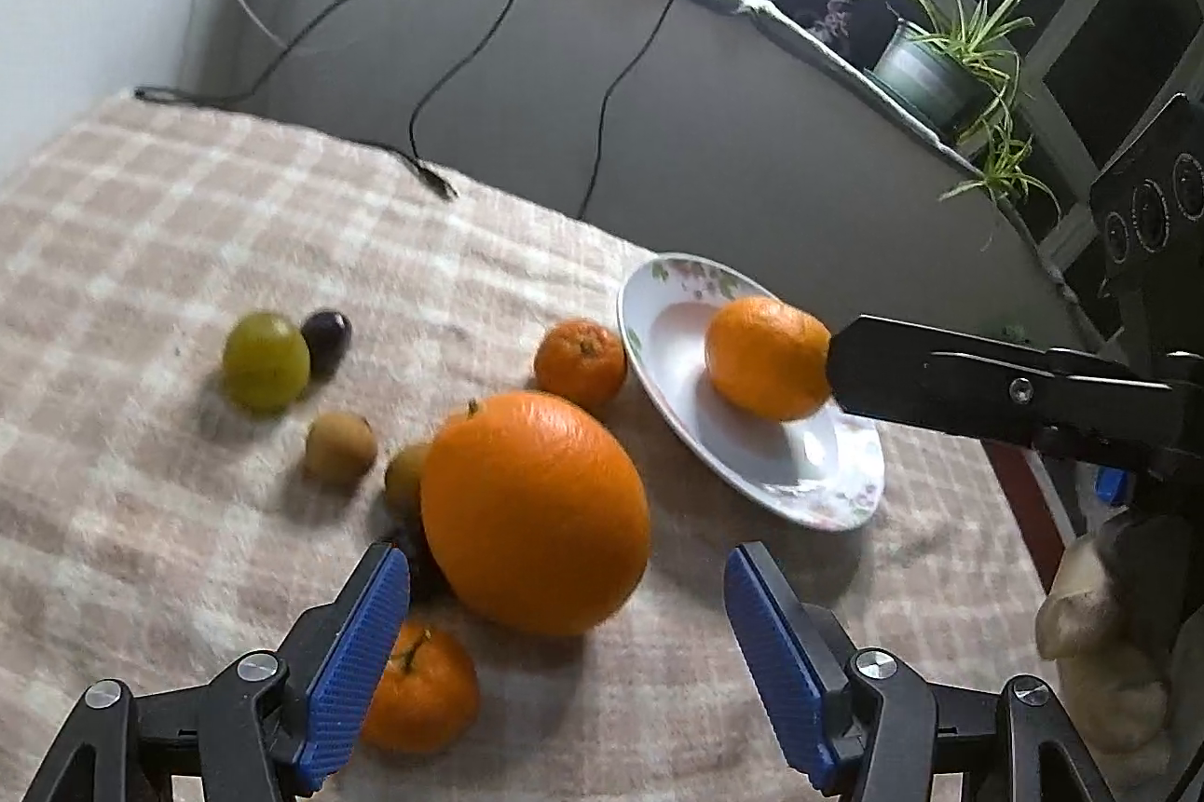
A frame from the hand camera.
If you measured straight from the large orange at column 533, row 499 to the green fruit at column 264, row 360 with a ruler, what would you get? (Unit: centimetres) Digits only.
Answer:
10.5
What's farther from the viewpoint: the large orange at column 533, row 499 or the green fruit at column 264, row 360?
Answer:
green fruit
What does the large orange at column 533, row 499 measure across? (Unit: centimetres) Digits only.
Answer:
6.3
